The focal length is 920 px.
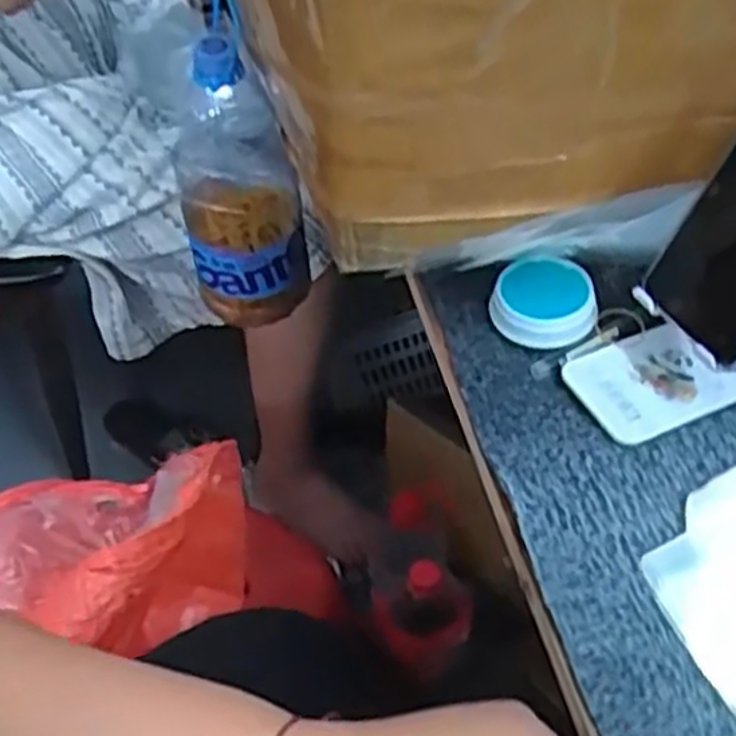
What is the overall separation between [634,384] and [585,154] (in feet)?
0.45

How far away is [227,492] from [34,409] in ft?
2.15

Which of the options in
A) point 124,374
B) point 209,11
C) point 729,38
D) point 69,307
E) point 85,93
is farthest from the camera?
point 124,374

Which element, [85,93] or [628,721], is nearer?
[628,721]

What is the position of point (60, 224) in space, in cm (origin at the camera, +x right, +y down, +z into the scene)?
(-31.9, -14.9, 99.1)

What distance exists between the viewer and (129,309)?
1.11 m

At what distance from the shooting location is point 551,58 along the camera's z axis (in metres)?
0.48

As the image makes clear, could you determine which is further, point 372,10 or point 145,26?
point 145,26

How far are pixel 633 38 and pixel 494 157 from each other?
96 millimetres

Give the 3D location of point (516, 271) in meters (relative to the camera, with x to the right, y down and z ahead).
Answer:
(0.089, -0.057, 0.548)

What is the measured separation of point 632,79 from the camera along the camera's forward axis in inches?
19.51

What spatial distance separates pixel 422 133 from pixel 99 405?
0.97 metres

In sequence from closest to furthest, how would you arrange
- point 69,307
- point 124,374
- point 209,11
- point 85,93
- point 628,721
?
point 628,721
point 209,11
point 85,93
point 69,307
point 124,374

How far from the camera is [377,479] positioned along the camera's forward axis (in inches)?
50.99

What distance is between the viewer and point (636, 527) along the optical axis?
1.484 feet

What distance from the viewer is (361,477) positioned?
1.29m

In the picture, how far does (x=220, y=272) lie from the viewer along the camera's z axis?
769 mm

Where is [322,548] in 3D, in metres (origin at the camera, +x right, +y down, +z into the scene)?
(-0.056, 0.228, 1.151)

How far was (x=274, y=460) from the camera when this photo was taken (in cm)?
127.9

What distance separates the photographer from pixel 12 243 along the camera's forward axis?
0.99 metres

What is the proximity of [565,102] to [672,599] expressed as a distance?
0.27m

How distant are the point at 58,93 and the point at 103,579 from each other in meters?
0.59
